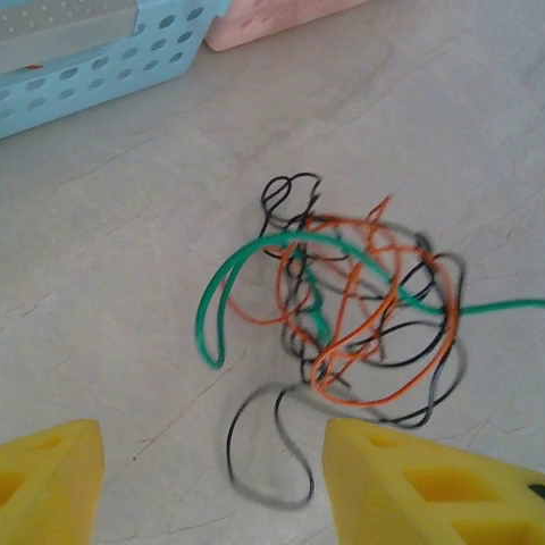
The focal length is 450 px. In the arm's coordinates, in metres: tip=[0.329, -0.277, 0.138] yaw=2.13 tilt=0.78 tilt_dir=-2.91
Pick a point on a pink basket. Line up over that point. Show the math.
Pink basket: pixel (252, 19)
Going straight down, the gripper lands at: (130, 420)
Gap right in the picture ~ 0.050 m
Gap up in the picture ~ 0.205 m
Picture right, in the arm's axes = (cos(yaw), sin(yaw)) = (cos(2.13), sin(2.13)) = (-0.531, 0.848)
Picture up, in the arm's axes = (-sin(yaw), cos(yaw)) = (-0.848, -0.531)
Move = gap right * picture right + gap up * picture up = 0.050 * (-0.531, 0.848) + 0.205 * (-0.848, -0.531) = (-0.200, -0.066) m
Goal = tip + move = (0.329, -0.277) + (-0.200, -0.066) = (0.129, -0.343) m
Length of the move = sqrt((-0.200)**2 + (-0.066)**2) = 0.211 m
Already lined up (within 0.02 m)? 0.211 >= 0.02, so no
